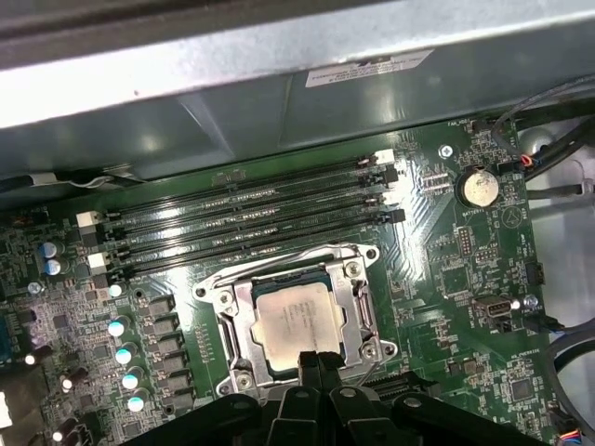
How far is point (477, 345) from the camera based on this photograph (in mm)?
212

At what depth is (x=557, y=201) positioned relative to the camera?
0.742ft

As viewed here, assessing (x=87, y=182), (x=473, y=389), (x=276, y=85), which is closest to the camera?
(x=276, y=85)

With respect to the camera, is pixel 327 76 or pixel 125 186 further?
pixel 125 186

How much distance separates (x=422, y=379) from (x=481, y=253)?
0.256 ft

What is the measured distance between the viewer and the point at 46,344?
192 millimetres

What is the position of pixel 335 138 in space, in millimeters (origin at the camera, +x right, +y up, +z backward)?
(20, 45, -188)

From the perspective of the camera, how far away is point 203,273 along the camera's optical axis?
0.644 feet

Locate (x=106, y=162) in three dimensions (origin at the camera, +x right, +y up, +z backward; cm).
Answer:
(-7.8, 2.7, -15.2)

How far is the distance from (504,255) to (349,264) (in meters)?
0.092

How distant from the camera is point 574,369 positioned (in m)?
0.232

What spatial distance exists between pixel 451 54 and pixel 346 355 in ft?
0.511

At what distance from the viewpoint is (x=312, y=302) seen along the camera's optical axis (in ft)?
0.636

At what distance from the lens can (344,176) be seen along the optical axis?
19.7 centimetres

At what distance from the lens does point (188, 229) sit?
0.634 ft

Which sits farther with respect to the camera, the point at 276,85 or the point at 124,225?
the point at 124,225

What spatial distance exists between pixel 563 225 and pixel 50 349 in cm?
30.5

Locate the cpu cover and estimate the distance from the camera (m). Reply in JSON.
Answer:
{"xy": [358, 307], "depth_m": 0.198}
